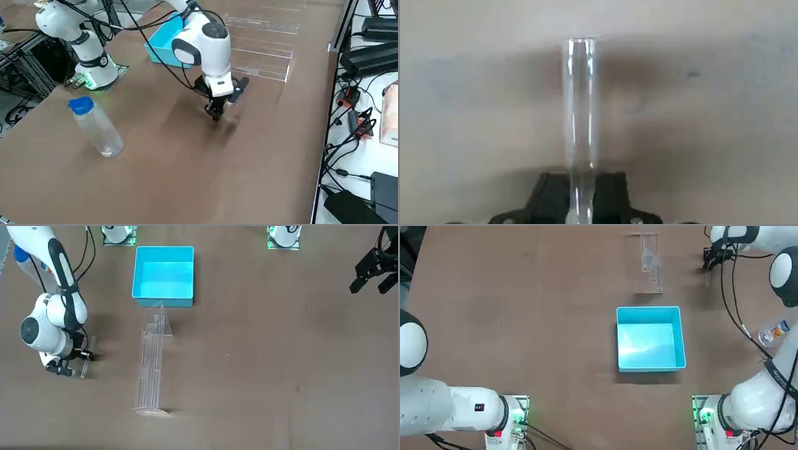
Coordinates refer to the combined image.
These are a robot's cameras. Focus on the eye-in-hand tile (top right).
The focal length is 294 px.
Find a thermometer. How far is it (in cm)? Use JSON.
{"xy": [580, 130], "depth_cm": 17.6}
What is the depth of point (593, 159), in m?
0.179
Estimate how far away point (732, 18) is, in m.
0.164
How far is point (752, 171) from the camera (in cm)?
17.9
